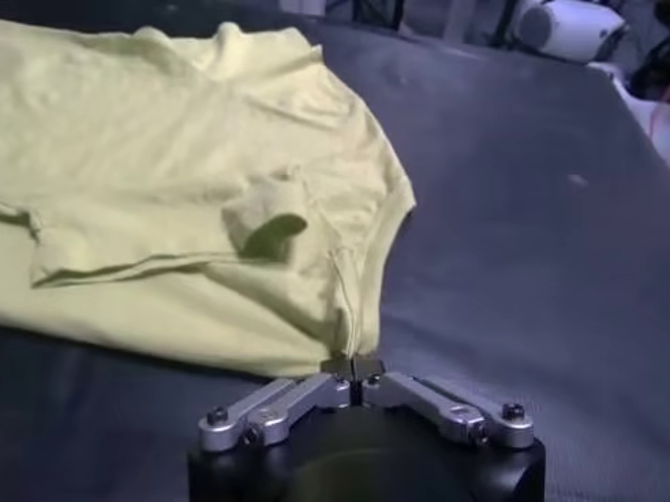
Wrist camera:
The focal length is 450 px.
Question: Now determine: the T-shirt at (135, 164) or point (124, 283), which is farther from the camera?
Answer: the T-shirt at (135, 164)

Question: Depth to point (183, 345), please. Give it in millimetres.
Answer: 259 millimeters

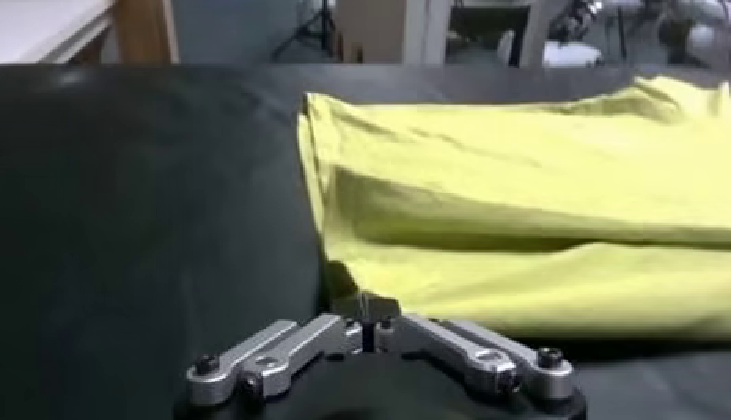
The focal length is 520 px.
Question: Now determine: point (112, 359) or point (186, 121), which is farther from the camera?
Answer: point (186, 121)

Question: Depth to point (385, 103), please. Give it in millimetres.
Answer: 523 millimeters

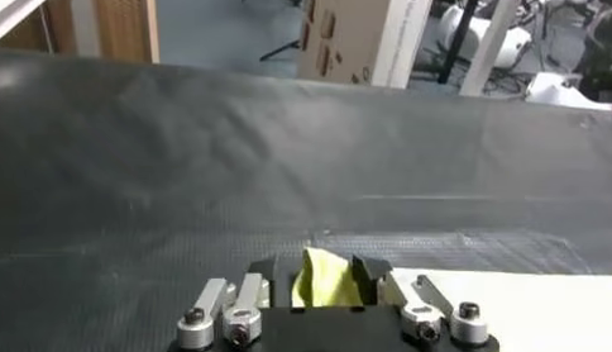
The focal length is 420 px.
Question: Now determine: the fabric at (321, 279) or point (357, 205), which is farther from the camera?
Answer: point (357, 205)

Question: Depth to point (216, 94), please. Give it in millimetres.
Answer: 353 millimeters

